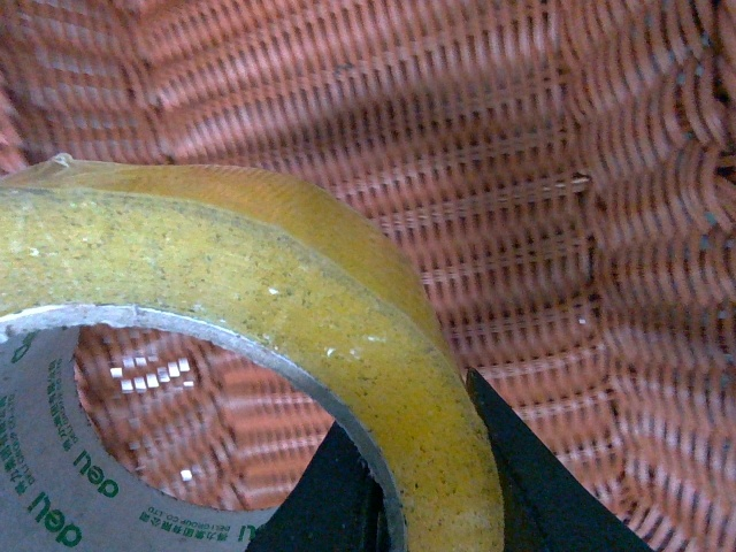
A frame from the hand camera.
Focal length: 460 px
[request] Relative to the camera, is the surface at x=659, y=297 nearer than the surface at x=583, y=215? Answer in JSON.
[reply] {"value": true}
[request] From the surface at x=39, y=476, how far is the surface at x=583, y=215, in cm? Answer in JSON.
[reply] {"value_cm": 17.5}
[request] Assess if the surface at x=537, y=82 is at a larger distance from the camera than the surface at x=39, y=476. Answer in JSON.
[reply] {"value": true}
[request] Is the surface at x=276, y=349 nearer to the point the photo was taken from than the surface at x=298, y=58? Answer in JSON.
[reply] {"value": true}
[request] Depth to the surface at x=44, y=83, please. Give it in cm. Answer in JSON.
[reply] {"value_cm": 17.2}
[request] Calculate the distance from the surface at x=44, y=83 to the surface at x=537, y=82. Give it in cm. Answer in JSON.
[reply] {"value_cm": 18.3}
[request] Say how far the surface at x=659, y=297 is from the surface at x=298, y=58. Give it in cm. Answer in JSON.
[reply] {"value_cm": 15.7}
